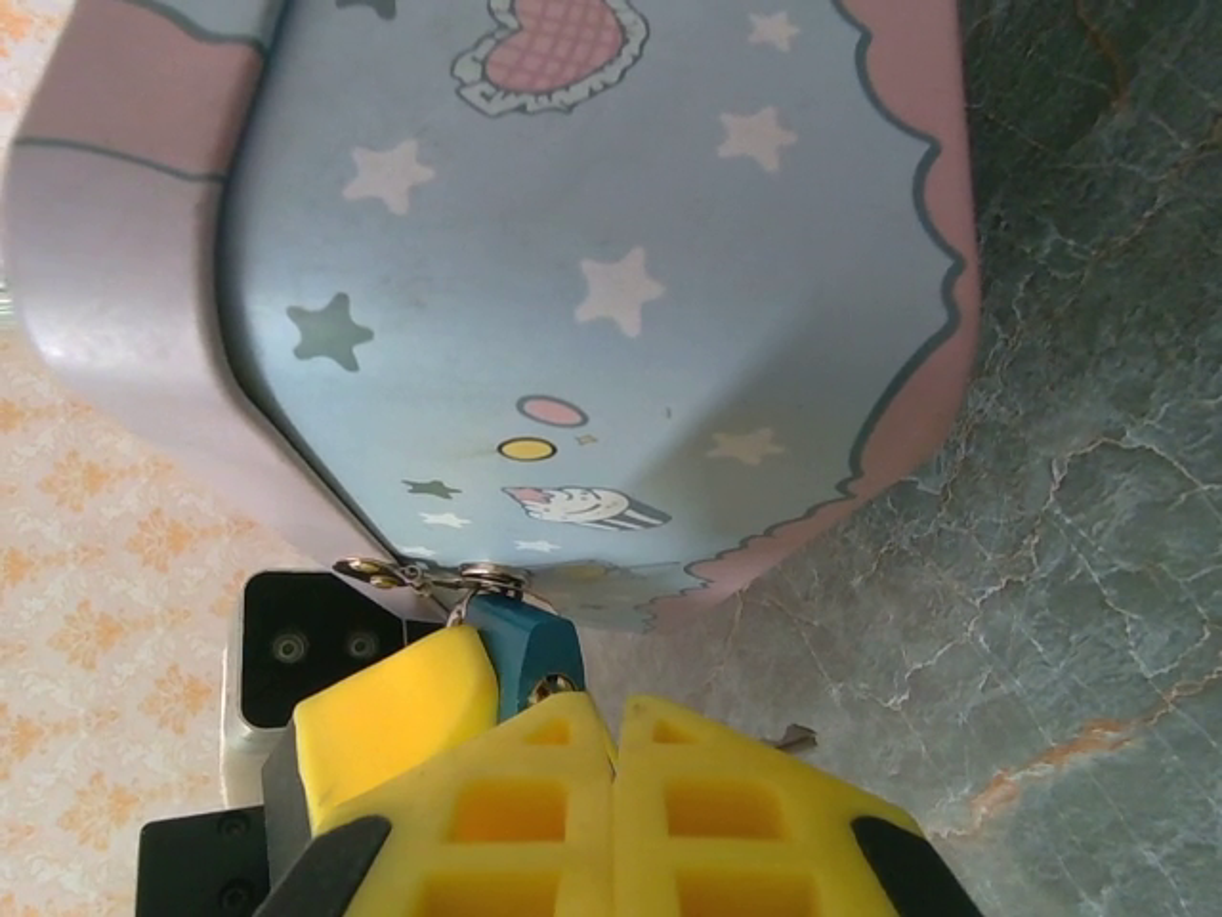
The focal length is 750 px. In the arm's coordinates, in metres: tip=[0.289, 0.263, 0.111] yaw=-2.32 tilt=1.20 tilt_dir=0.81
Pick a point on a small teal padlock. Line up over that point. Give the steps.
Small teal padlock: at (520, 646)
Spot straight below the gripper: (1152, 574)
Gap right in the image ≈ -0.022 m
Gap up in the image ≈ -0.001 m
Image right, in the arm's axes = (cos(yaw), sin(yaw)) = (cos(-2.32), sin(-2.32)) = (-0.681, -0.732)
Image up, in the arm's axes = (-sin(yaw), cos(yaw)) = (0.732, -0.681)
Move = gap right × image right + gap up × image up = -0.022 × (-0.681, -0.732) + (-0.001) × (0.732, -0.681) = (0.014, 0.017) m
Goal = tip + move = (0.289, 0.263) + (0.014, 0.017) = (0.303, 0.280) m
Distance to move = √(0.014² + 0.017²) = 0.022 m
Already lined up (within 0.02 m)? 0.022 ≥ 0.02, so no
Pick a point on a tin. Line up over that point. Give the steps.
Tin: at (611, 287)
Spot straight below the gripper: (1152, 574)
Gap right in the image ≈ 0.012 m (as if seen from straight overhead; perspective puts the point's pixel left of the landing spot)
Gap up in the image ≈ 0.059 m
Image right, in the arm's axes = (cos(yaw), sin(yaw)) = (cos(-2.32), sin(-2.32)) = (-0.681, -0.732)
Image up, in the arm's axes = (-sin(yaw), cos(yaw)) = (0.732, -0.681)
Move = gap right × image right + gap up × image up = 0.012 × (-0.681, -0.732) + 0.059 × (0.732, -0.681) = (0.035, -0.049) m
Goal = tip + move = (0.289, 0.263) + (0.035, -0.049) = (0.324, 0.214) m
Distance to move = √(0.035² + (-0.049)²) = 0.060 m
Already lined up (within 0.02 m)? 0.060 ≥ 0.02, so no
